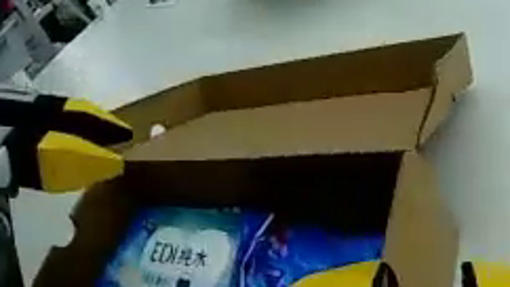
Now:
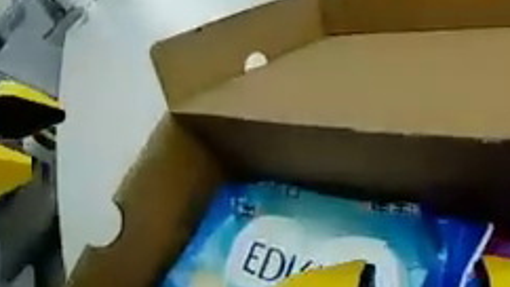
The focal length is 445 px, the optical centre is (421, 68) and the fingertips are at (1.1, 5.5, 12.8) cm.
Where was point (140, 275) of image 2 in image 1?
[86, 265]
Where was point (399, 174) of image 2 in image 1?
[228, 189]
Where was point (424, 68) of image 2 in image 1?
[249, 129]
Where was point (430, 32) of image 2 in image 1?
[270, 106]
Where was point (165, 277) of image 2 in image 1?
[102, 267]
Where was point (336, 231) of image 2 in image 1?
[200, 228]
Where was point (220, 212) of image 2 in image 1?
[136, 227]
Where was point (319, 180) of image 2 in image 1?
[190, 200]
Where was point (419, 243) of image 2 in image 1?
[238, 228]
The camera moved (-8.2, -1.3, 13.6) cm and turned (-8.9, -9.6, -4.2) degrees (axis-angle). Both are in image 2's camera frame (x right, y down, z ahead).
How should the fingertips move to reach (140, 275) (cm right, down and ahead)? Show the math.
Same point in image 1: (86, 265)
Lens distortion: too large to triangulate
Depth ≈ 18.6 cm
Right of the camera ≈ -15.2 cm
Down from the camera ≈ 11.2 cm
From the fingertips = (right, down, depth) − fingertips = (-15.2, 11.2, 18.6) − (1.1, 5.5, 12.8) = (-16.3, 5.7, 5.8) cm
Is that point where the fingertips would close? no
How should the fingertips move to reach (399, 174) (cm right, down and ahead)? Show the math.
Same point in image 1: (228, 189)
Lens distortion: too large to triangulate
Depth ≈ 16.5 cm
Right of the camera = (x − centre x) × depth / focal length = (399 − 421) × 16.5 / 445 = -0.8 cm
Down from the camera = (y − centre y) × depth / focal length = (174 − 68) × 16.5 / 445 = 3.9 cm
From the fingertips = (right, down, depth) − fingertips = (-0.8, 3.9, 16.5) − (1.1, 5.5, 12.8) = (-1.9, -1.6, 3.7) cm
Is that point where the fingertips would close? no
